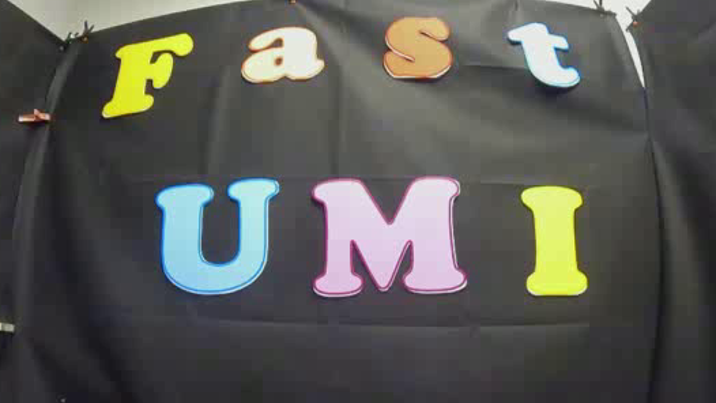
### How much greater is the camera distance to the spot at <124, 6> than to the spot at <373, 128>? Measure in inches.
That's about 15.9 inches.

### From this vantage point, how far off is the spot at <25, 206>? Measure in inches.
The spot at <25, 206> sits about 41.4 inches away.

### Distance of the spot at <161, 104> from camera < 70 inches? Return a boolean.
true

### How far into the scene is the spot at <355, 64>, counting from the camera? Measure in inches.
That's 49.0 inches.

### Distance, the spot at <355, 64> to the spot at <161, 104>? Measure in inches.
It comes to 22.7 inches.

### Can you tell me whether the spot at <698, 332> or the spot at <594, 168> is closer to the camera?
The spot at <698, 332> is the nearer one.

